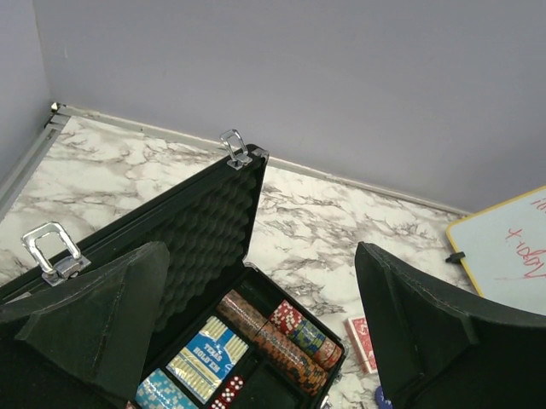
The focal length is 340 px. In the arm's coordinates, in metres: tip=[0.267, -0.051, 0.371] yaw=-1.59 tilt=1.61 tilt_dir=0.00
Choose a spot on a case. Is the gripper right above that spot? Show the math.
Case: pixel (203, 217)
Going straight down, the gripper lands: below the picture
Offset right in the picture ≈ -0.014 m
Offset up in the picture ≈ 0.161 m
Picture right, in the arm's axes = (cos(yaw), sin(yaw)) = (cos(-1.59), sin(-1.59)) = (-0.019, -1.000)
Picture up, in the arm's axes = (-sin(yaw), cos(yaw)) = (1.000, -0.019)
Move = offset right × picture right + offset up × picture up = -0.014 × (-0.019, -1.000) + 0.161 × (1.000, -0.019) = (0.161, 0.011) m
New position = tip + move = (0.267, -0.051) + (0.161, 0.011) = (0.428, -0.040) m
Distance to move = √(0.161² + 0.011²) = 0.161 m
Lined up (within 0.02 m)? 0.161 ≥ 0.02, so no
